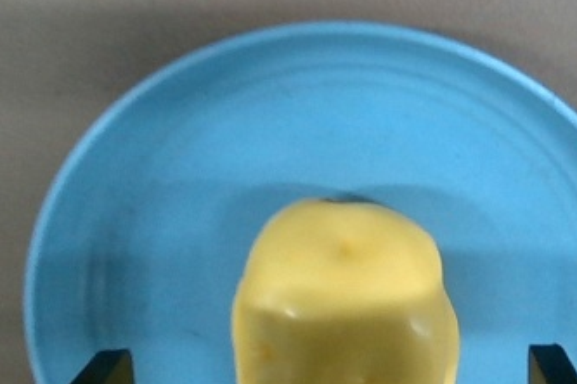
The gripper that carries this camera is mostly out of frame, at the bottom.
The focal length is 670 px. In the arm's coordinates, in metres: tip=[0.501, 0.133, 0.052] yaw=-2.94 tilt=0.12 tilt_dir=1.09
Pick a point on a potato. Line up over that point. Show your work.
Potato: pixel (345, 379)
Going straight down, the gripper lands at: (338, 357)
Error right in the picture ≈ 0.002 m
Error up in the picture ≈ -0.005 m
Picture right, in the arm's axes = (cos(yaw), sin(yaw)) = (cos(-2.94), sin(-2.94)) = (-0.980, -0.200)
Picture up, in the arm's axes = (-sin(yaw), cos(yaw)) = (0.200, -0.980)
Move = error right × picture right + error up × picture up = 0.002 × (-0.980, -0.200) + (-0.005) × (0.200, -0.980) = (-0.003, 0.004) m
Goal = tip + move = (0.501, 0.133) + (-0.003, 0.004) = (0.498, 0.137) m
Length of the move = √((-0.003)² + 0.004²) = 0.005 m
Lined up before the move (within 0.02 m)? 0.005 < 0.02, so yes
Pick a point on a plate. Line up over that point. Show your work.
Plate: pixel (375, 102)
Going straight down, the gripper lands at: (338, 357)
Error right in the picture ≈ 0.007 m
Error up in the picture ≈ 0.060 m
Picture right, in the arm's axes = (cos(yaw), sin(yaw)) = (cos(-2.94), sin(-2.94)) = (-0.980, -0.200)
Picture up, in the arm's axes = (-sin(yaw), cos(yaw)) = (0.200, -0.980)
Move = error right × picture right + error up × picture up = 0.007 × (-0.980, -0.200) + 0.060 × (0.200, -0.980) = (0.005, -0.060) m
Goal = tip + move = (0.501, 0.133) + (0.005, -0.060) = (0.506, 0.073) m
Length of the move = √(0.005² + (-0.060)²) = 0.060 m
Lined up before the move (within 0.02 m)? 0.060 ≥ 0.02, so no
